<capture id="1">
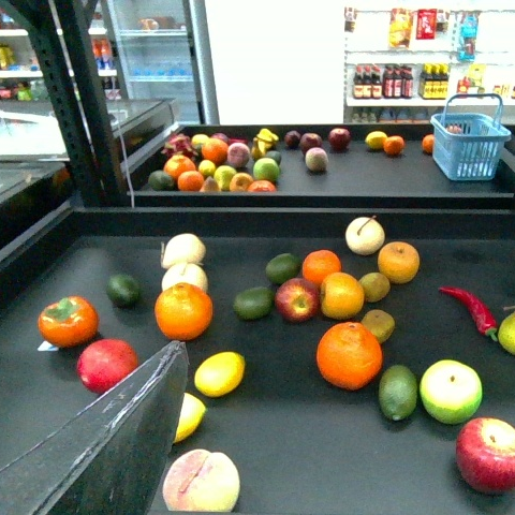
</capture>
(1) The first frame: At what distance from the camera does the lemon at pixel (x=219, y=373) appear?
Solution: The depth is 62.0 cm.
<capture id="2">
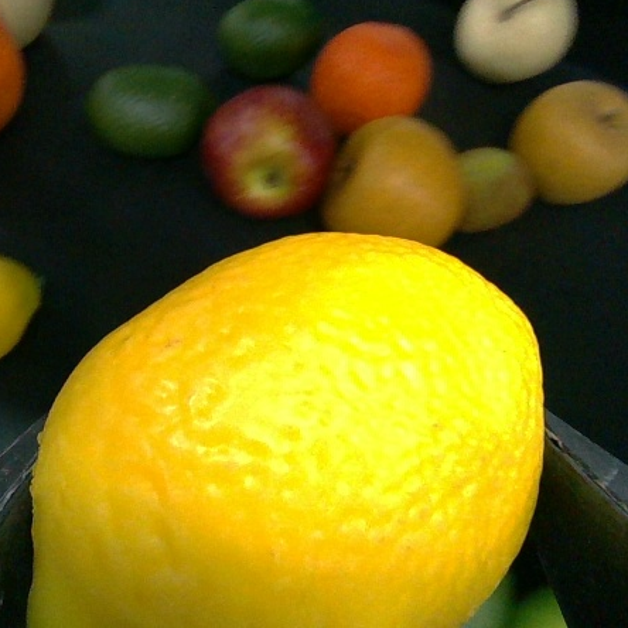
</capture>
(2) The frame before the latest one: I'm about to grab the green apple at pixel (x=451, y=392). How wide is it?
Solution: About 8.3 cm across.
